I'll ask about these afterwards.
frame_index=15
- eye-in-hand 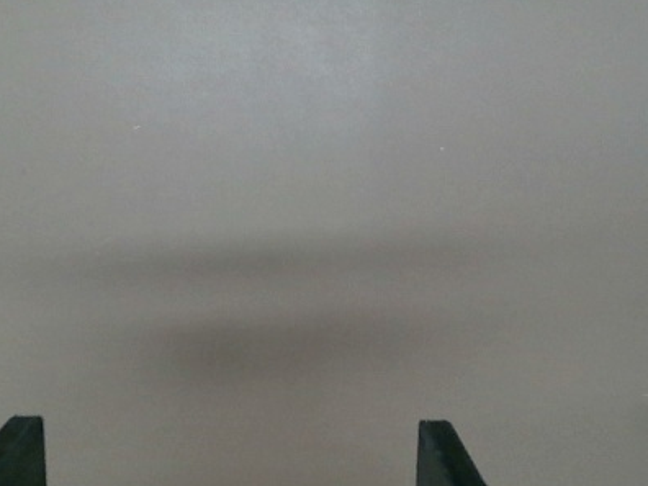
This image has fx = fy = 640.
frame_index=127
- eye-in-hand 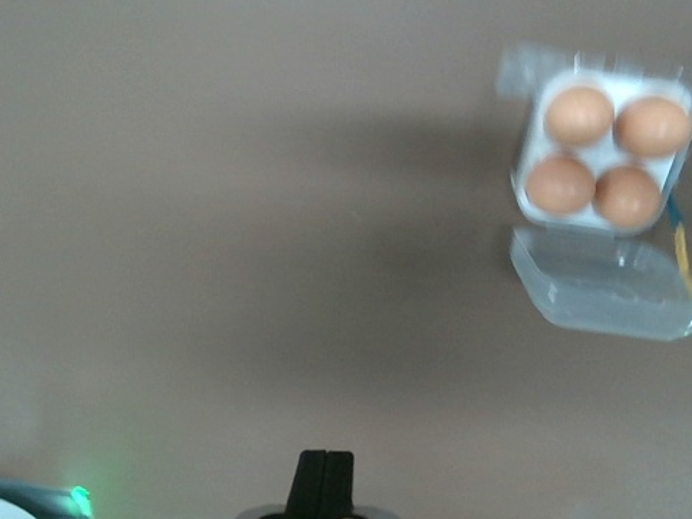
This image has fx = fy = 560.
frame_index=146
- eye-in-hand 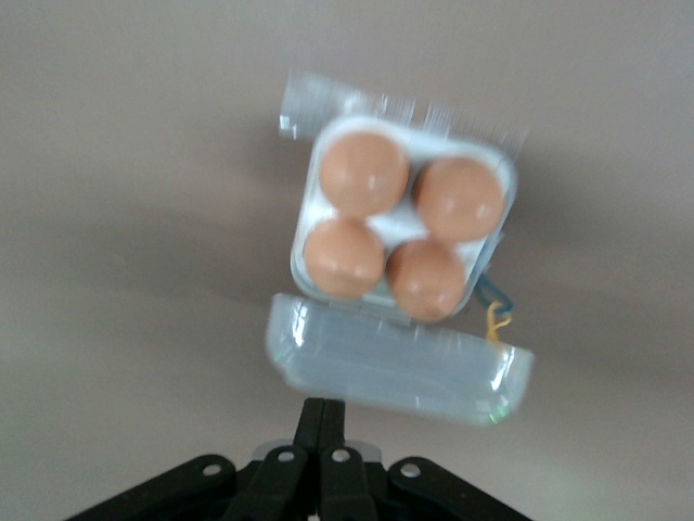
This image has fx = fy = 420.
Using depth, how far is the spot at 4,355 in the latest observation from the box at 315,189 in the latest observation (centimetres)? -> 26.6 centimeters
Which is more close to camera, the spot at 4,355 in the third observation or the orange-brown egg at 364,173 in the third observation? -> The orange-brown egg at 364,173 in the third observation
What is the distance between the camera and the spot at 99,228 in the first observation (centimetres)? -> 56.5 centimeters
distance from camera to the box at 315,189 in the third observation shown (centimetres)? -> 22.7 centimeters
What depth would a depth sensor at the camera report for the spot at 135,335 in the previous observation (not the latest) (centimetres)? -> 48.9 centimeters
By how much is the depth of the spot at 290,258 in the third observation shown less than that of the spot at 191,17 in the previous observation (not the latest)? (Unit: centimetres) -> 10.8 centimeters
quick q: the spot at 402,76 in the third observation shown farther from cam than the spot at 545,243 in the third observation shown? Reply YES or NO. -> NO
